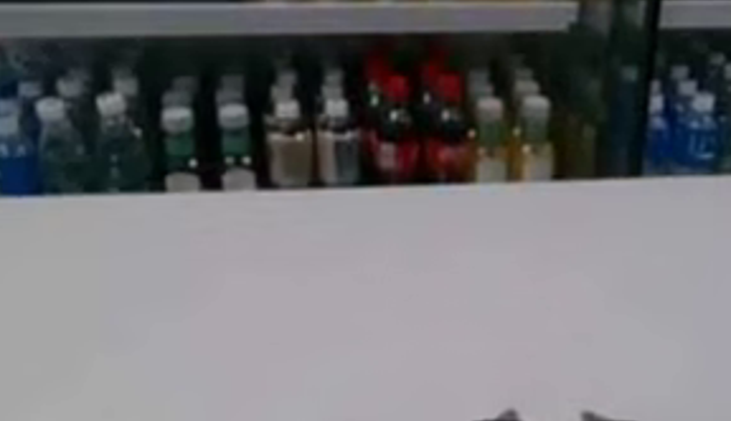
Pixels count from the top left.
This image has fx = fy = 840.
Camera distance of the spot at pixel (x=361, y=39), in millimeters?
1351 millimeters
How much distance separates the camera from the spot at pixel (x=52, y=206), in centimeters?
46.6 centimeters
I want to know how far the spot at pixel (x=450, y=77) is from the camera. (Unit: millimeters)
1210 millimeters
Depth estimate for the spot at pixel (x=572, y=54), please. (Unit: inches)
46.9 inches
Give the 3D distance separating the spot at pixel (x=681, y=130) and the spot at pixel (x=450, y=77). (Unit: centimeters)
37.3 centimeters
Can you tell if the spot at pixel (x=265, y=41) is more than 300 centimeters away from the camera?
no
